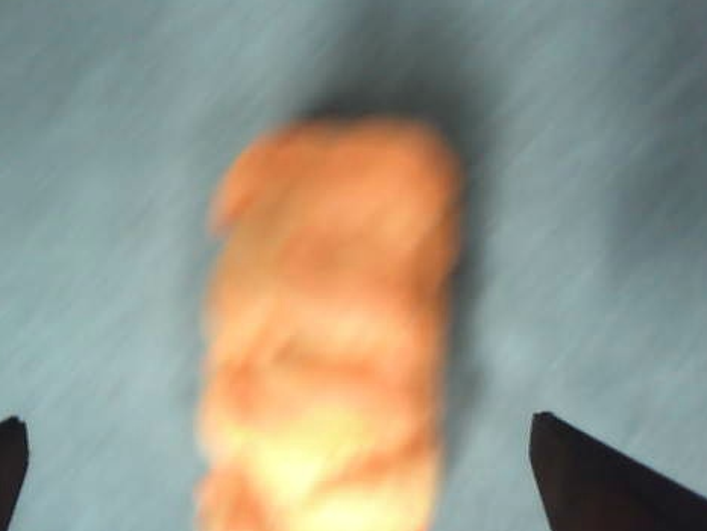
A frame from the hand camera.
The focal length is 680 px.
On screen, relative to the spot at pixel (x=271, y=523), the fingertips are higher.
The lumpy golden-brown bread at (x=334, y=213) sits 5 cm from the gripper's fingertips.
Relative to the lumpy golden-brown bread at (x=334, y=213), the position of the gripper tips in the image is lower.
